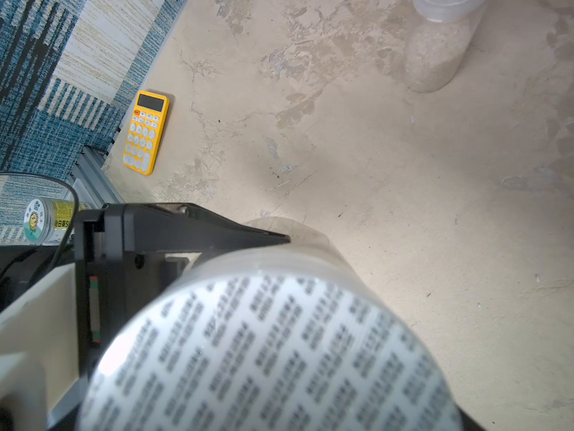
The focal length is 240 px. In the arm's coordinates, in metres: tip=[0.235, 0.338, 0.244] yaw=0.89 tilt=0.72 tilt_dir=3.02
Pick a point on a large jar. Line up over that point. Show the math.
Large jar: pixel (447, 20)
Going straight down, the gripper lands at: (343, 282)
Gap right in the picture ≈ 0.098 m
Gap up in the picture ≈ 0.203 m
Picture right, in the arm's axes = (cos(yaw), sin(yaw)) = (cos(0.89), sin(0.89)) = (0.629, 0.777)
Picture up, in the arm's axes = (-sin(yaw), cos(yaw)) = (-0.777, 0.629)
Move = gap right × picture right + gap up × picture up = 0.098 × (0.629, 0.777) + 0.203 × (-0.777, 0.629) = (-0.096, 0.204) m
Goal = tip + move = (0.235, 0.338) + (-0.096, 0.204) = (0.139, 0.542) m
Distance to move = √((-0.096)² + 0.204²) = 0.225 m
Already lined up (within 0.02 m)? 0.225 ≥ 0.02, so no
